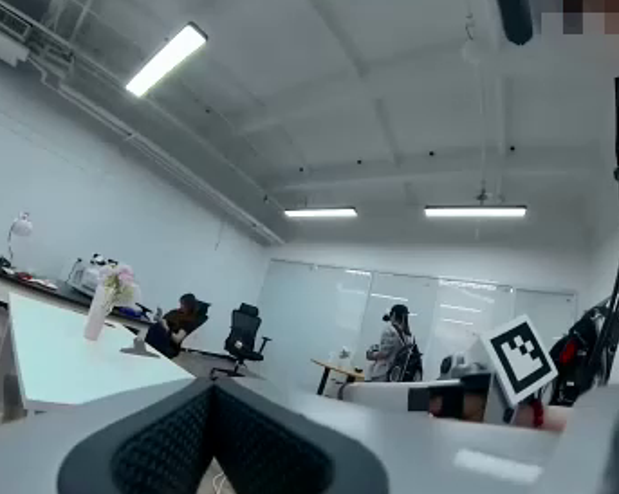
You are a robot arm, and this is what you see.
Operator: Farther one, the point at column 80, row 202 or the point at column 293, row 285?
A. the point at column 80, row 202 B. the point at column 293, row 285
Robot: B
Operator: Give the depth of the point at column 42, row 282 relative to the camera.
A. 1.18 m B. 2.27 m
Robot: A
Operator: Please determine how far apart the point at column 42, row 282 and the point at column 293, row 285 are.
A. 4.61 m B. 2.19 m
Robot: A
Operator: Is it more than 2 m from the camera to the point at column 65, row 247?
A. Yes B. No
Robot: A
